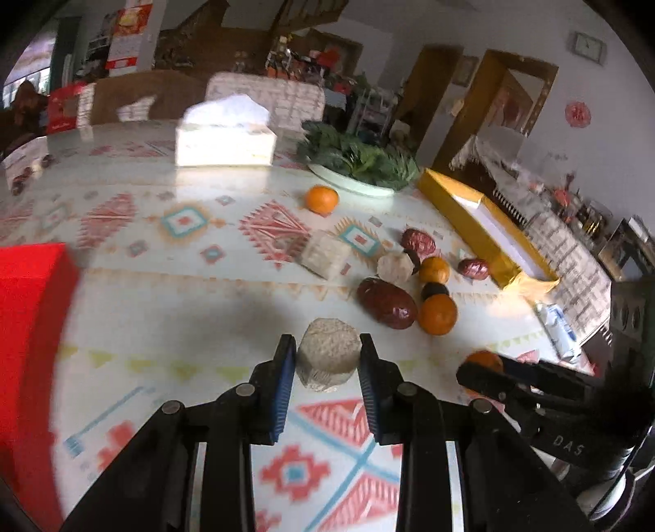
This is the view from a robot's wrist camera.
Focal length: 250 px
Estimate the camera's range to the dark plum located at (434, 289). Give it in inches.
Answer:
Approx. 8.4 inches
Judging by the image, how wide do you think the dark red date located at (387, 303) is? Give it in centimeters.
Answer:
Approx. 3.0 centimeters
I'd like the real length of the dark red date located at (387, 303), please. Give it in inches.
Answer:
Approx. 2.0 inches
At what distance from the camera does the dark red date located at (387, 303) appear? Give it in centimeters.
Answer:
Approx. 17.7 centimeters
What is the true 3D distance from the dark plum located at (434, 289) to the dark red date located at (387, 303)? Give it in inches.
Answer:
Approx. 2.6 inches
